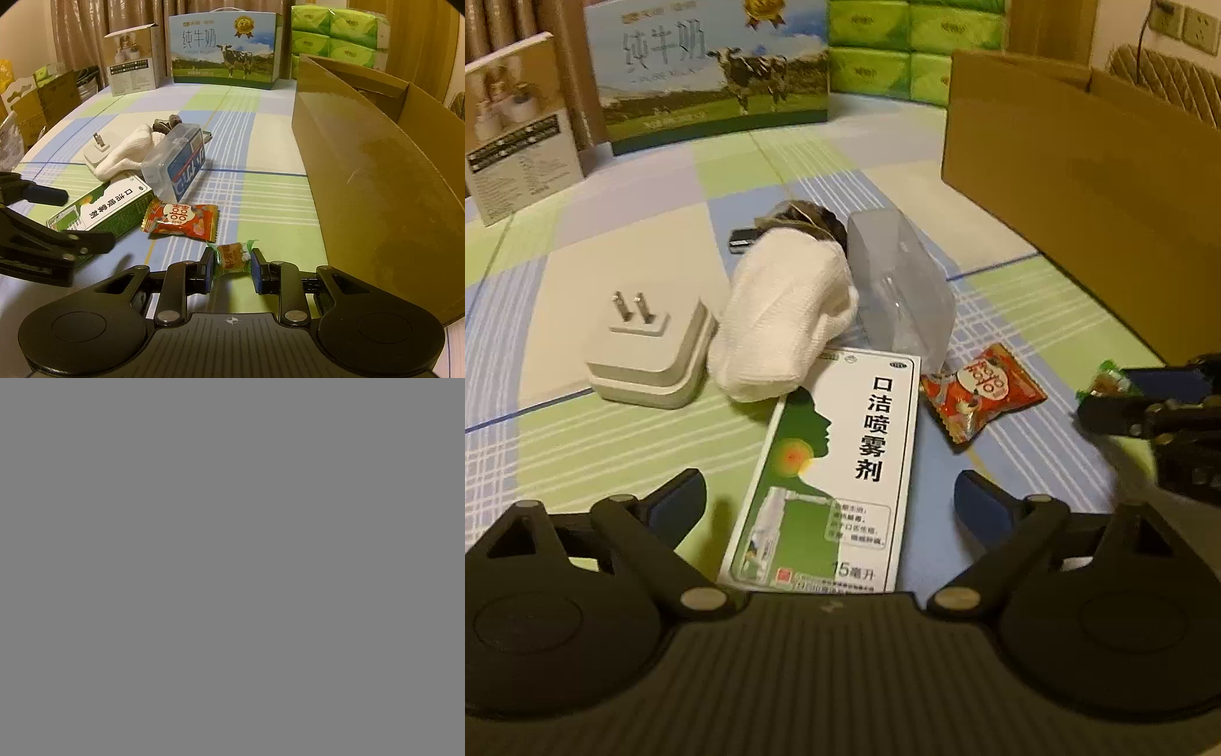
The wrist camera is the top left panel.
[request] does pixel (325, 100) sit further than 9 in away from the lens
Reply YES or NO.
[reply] NO.
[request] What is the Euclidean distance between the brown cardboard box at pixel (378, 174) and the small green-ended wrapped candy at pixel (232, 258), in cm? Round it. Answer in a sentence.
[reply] The segment joining the brown cardboard box at pixel (378, 174) and the small green-ended wrapped candy at pixel (232, 258) has a length of 10 cm.
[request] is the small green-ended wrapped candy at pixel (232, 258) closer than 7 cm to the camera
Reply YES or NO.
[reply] NO.
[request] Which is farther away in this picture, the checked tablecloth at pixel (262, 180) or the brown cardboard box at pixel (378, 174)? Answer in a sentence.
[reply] Comparing how far the checked tablecloth at pixel (262, 180) and the brown cardboard box at pixel (378, 174) are from the camera, the farther is the checked tablecloth.
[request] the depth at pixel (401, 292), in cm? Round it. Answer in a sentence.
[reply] In this image, the depth of pixel (401, 292) is roughly 7 cm.
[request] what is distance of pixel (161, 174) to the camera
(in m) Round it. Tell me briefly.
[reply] Along the camera's viewing axis, pixel (161, 174) is 0.19 m out.
